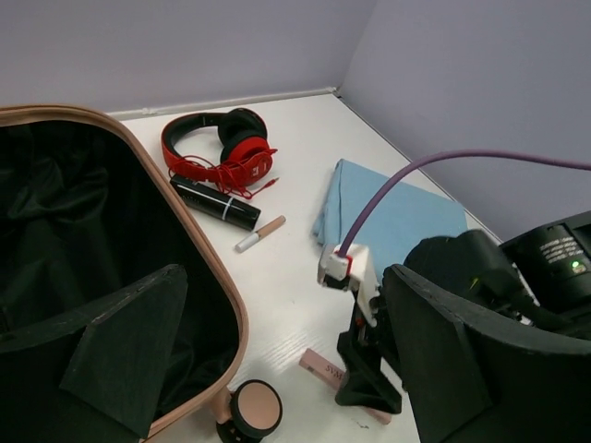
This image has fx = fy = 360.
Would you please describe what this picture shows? A robot gripper with a purple cable is over a white surface holding headphones, a folded blue cloth, several cosmetic-like items and an open case with a dark lining.
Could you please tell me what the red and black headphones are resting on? The red and black headphones are resting on a white table.
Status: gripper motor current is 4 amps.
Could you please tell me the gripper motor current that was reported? The reported gripper motor current is 4 amps.
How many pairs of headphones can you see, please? One pair
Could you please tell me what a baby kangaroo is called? A joey
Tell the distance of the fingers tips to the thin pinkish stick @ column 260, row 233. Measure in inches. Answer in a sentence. Right now, the thin pinkish stick @ column 260, row 233 is 16 inches from the gripper tips.
